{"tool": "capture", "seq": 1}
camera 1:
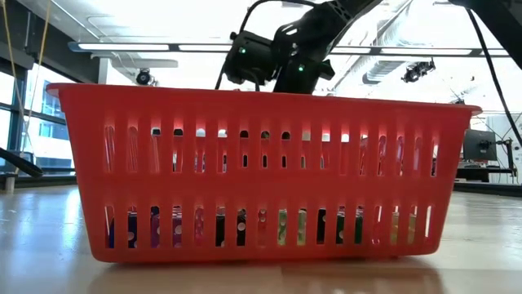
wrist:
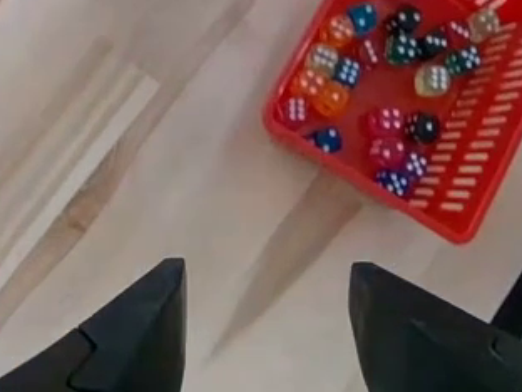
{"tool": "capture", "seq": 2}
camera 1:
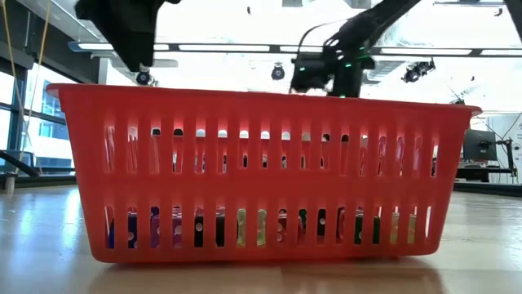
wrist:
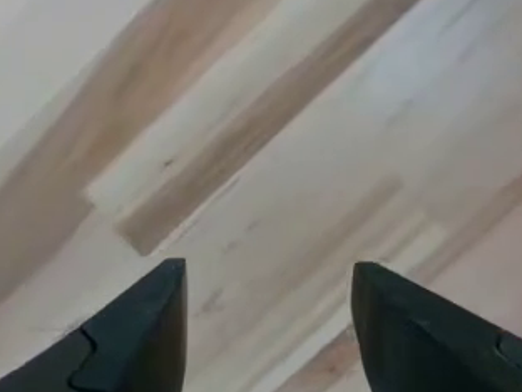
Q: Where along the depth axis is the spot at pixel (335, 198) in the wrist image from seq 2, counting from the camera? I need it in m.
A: Approx. 0.259 m.
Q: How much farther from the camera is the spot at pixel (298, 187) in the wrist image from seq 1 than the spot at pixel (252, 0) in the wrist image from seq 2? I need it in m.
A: 0.041 m.
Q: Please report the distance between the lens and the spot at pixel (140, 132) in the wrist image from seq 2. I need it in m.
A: Approx. 0.259 m.
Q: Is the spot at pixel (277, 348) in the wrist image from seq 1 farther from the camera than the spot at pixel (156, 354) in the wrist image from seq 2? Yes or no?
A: Yes.
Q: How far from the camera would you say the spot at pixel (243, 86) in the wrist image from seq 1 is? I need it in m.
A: Approx. 0.291 m.
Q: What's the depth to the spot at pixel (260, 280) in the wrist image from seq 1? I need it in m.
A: Approx. 0.290 m.
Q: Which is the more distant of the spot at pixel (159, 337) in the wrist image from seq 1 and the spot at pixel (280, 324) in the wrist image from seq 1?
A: The spot at pixel (280, 324) in the wrist image from seq 1.
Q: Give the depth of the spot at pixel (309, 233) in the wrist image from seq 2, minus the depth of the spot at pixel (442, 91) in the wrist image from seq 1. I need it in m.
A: -0.046 m.
